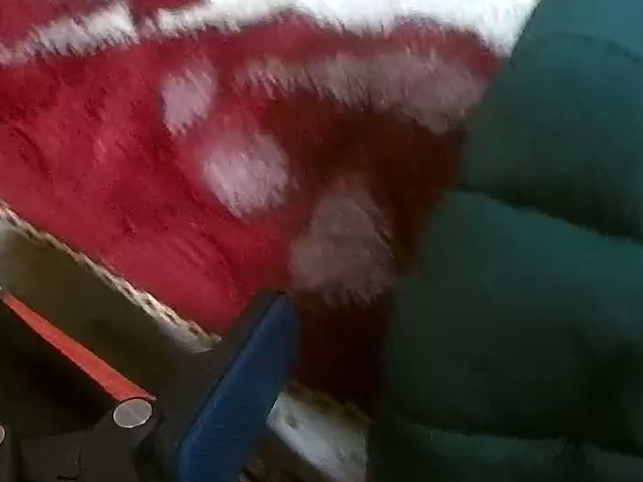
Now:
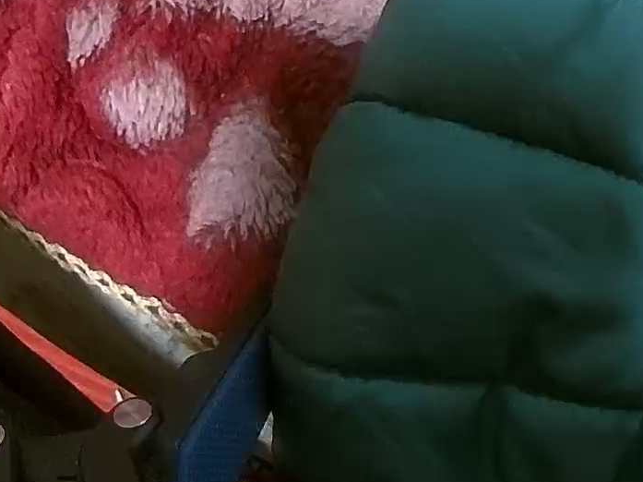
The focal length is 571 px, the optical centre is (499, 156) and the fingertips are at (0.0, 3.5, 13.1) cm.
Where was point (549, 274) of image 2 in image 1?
[626, 345]
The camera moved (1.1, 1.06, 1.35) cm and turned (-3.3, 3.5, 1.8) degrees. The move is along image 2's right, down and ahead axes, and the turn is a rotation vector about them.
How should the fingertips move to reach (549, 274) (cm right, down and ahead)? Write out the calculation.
Same point in image 1: (626, 345)
Lens distortion: too large to triangulate
Depth ≈ 9.4 cm
Right of the camera = (x - centre x) * depth / focal length = (549 - 499) * 9.4 / 571 = 0.8 cm
Down from the camera = (y - centre y) * depth / focal length = (274 - 156) * 9.4 / 571 = 1.9 cm
Offset = (right, down, depth) - fingertips = (0.8, 1.9, 9.4) - (0.0, 3.5, 13.1) = (0.8, -1.6, -3.7) cm
Between the fingers? no
